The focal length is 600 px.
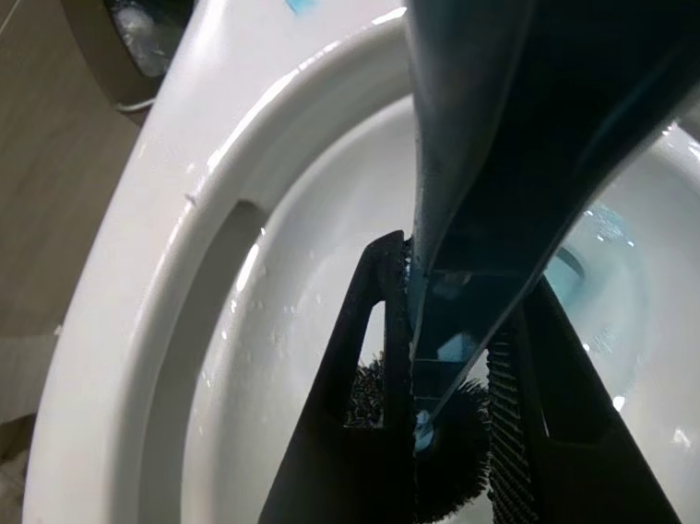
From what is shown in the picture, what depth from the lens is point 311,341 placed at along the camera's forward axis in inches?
13.18

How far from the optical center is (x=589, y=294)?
33.1 cm

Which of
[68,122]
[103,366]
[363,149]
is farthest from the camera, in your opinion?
[68,122]

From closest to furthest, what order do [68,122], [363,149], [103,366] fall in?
[103,366]
[363,149]
[68,122]

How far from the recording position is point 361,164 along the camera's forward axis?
1.091ft

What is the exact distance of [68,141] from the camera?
2.001 feet

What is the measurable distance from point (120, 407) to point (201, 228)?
0.274 feet

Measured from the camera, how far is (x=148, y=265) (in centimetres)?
26.2

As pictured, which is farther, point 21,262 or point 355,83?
point 21,262

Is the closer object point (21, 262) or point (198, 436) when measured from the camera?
point (198, 436)

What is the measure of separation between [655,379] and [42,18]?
0.561 metres

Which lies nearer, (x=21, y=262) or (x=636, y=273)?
(x=636, y=273)

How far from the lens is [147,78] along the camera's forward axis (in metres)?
0.430

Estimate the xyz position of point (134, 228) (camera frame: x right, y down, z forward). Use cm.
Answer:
(-9.4, -1.4, 26.9)

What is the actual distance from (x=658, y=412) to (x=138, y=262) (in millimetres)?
265

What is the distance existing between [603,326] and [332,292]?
15.4 centimetres

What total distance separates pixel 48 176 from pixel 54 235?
68mm

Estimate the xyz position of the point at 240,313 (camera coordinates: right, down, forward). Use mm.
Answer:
(-59, 29, 329)

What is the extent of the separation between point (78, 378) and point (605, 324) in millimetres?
268

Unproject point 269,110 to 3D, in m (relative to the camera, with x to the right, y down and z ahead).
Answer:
(-0.035, -0.067, 0.270)

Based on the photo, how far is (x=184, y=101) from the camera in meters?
0.275

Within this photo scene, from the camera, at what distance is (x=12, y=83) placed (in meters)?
0.540

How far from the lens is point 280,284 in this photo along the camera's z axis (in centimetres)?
33.9
